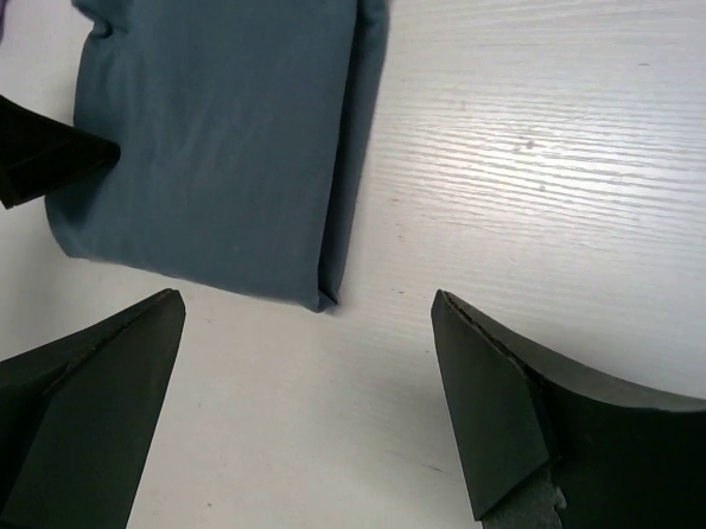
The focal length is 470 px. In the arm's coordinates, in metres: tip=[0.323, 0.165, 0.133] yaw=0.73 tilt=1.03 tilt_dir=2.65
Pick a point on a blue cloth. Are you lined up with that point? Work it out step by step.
Blue cloth: pixel (229, 72)
Going straight down, the gripper lands at: (424, 291)
Error right in the picture ≈ -0.128 m
Error up in the picture ≈ 0.142 m
Picture right, in the arm's axes = (cos(yaw), sin(yaw)) = (cos(0.73), sin(0.73)) = (0.745, 0.667)
Picture up, in the arm's axes = (-sin(yaw), cos(yaw)) = (-0.667, 0.745)
Move = error right × picture right + error up × picture up = -0.128 × (0.745, 0.667) + 0.142 × (-0.667, 0.745) = (-0.190, 0.020) m
Goal = tip + move = (0.323, 0.165) + (-0.190, 0.020) = (0.133, 0.185) m
Length of the move = √((-0.190)² + 0.020²) = 0.191 m
Lined up (within 0.02 m)? 0.191 ≥ 0.02, so no
